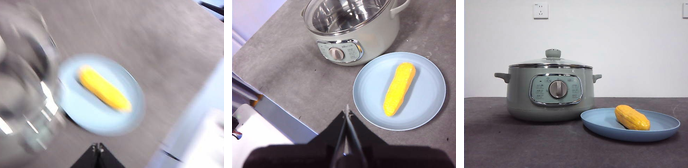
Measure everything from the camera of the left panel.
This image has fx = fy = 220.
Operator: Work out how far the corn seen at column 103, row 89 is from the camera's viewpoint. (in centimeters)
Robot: Roughly 49.1 centimetres.
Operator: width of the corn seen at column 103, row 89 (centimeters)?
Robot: Roughly 4.5 centimetres.
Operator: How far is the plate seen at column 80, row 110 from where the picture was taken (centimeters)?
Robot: Roughly 47.8 centimetres.
